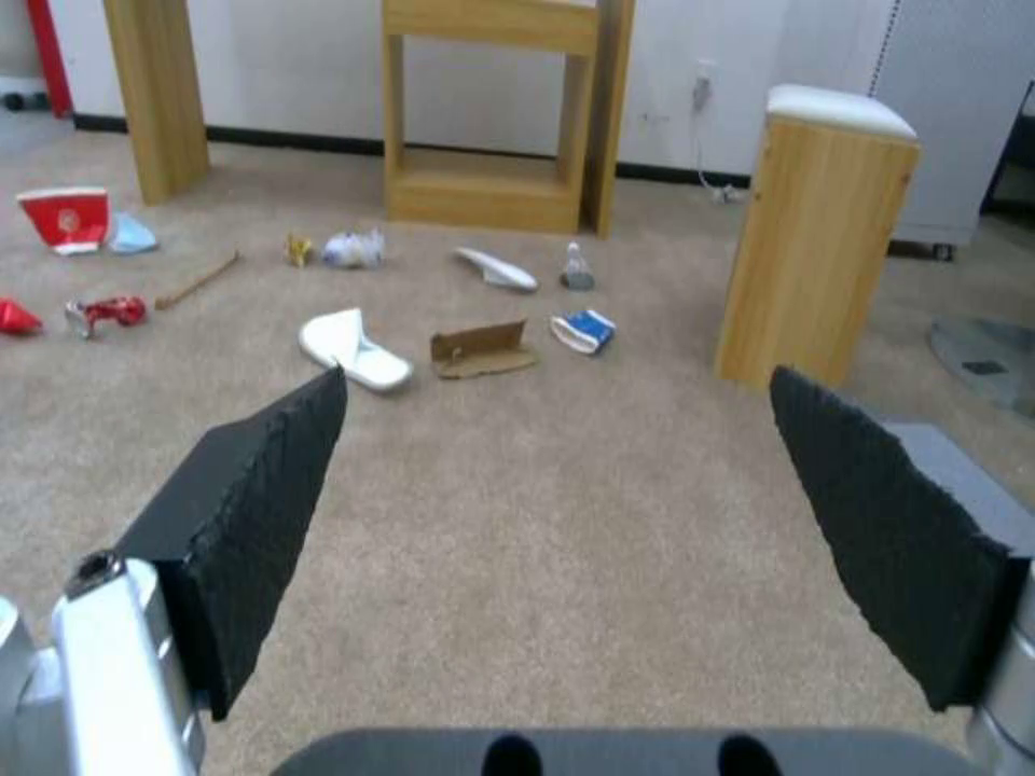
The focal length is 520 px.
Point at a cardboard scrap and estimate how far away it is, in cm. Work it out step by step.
Location: (472, 351)
Endpoints: (431, 359), (523, 344)
Span in pixels = sqrt((523 - 431)**2 + (359 - 344)**2) = 93 px
True span ~ 19.5 cm
Distance = focal length * true span / span in pixels = 520 * 19.5 / 93 = 109.0 cm
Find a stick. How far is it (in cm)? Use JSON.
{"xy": [163, 303], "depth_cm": 107.2}
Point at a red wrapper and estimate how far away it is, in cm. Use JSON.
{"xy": [70, 217], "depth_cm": 119.1}
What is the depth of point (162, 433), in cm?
80.1
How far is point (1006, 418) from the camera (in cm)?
107.5
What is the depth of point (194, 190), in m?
1.61
